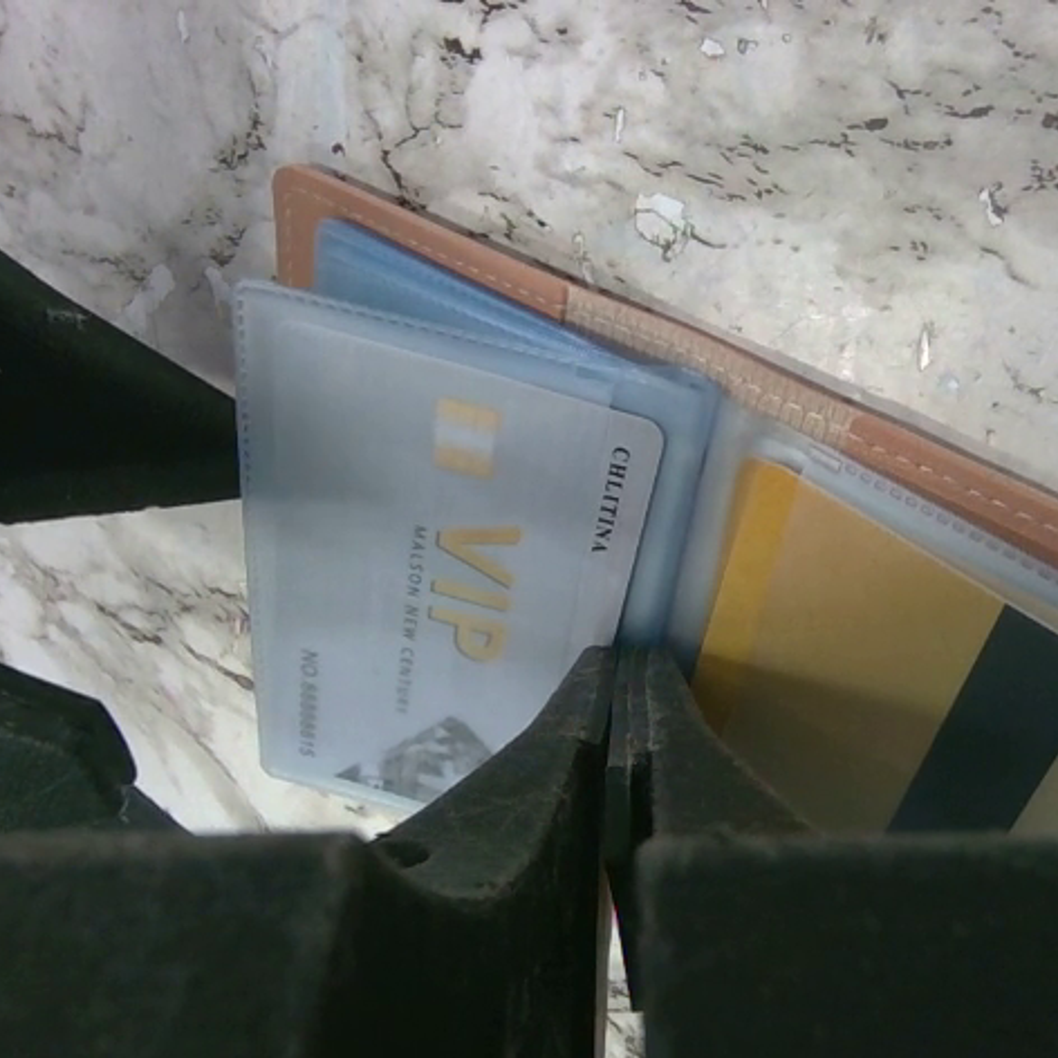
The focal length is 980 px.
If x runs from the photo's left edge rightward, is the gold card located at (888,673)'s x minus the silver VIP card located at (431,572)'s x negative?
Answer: no
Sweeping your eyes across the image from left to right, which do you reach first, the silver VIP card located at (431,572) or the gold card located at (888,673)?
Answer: the silver VIP card
